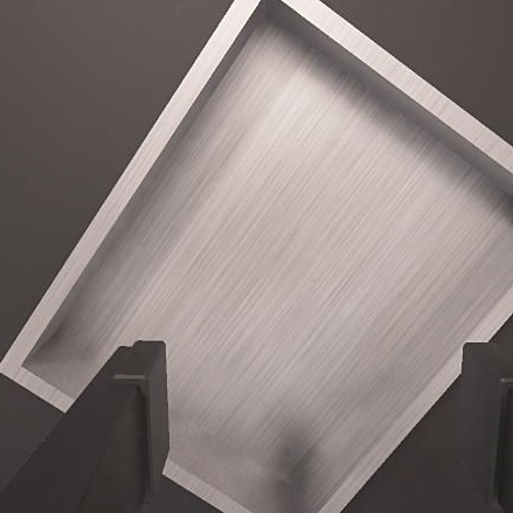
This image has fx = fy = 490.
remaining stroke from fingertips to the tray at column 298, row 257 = 0.090 m.
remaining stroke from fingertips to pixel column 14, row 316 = 0.093 m.
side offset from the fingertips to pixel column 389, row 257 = Right: 0.038 m.
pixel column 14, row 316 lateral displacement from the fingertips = Left: 0.112 m.
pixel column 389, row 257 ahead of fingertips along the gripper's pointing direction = 0.090 m.
